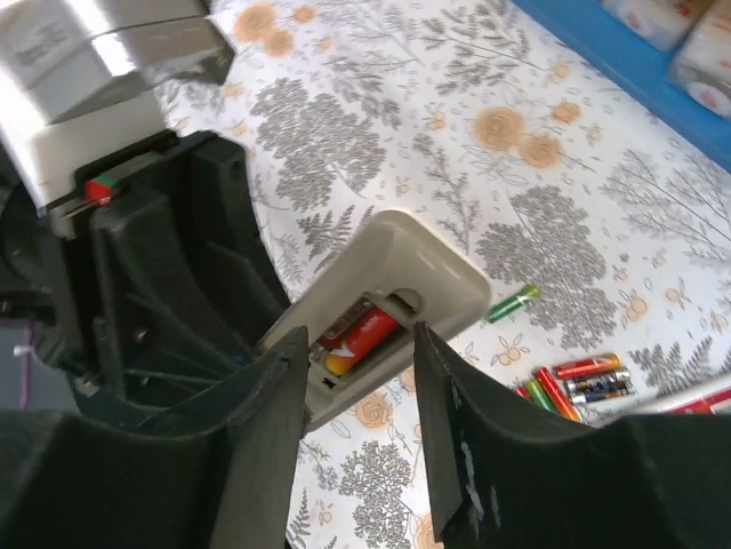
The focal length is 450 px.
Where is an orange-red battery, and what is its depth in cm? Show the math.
Position in the image: (377, 325)
Edges: (349, 331), (368, 353)
Span in the image = sqrt((368 - 349)^2 + (353 - 331)^2) = 29 px
Actual span: about 1.0 cm
Depth = focal length * actual span / span in the image = 450 * 1.0 / 29 = 15.5 cm
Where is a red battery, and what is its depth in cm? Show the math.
Position in the image: (589, 366)
Edges: (556, 373), (619, 361)
Span in the image = sqrt((619 - 556)^2 + (373 - 361)^2) = 64 px
Actual span: about 4.4 cm
Depth = focal length * actual span / span in the image = 450 * 4.4 / 64 = 30.9 cm
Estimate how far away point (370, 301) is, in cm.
15.0
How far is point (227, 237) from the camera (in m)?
0.185
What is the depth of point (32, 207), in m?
0.166
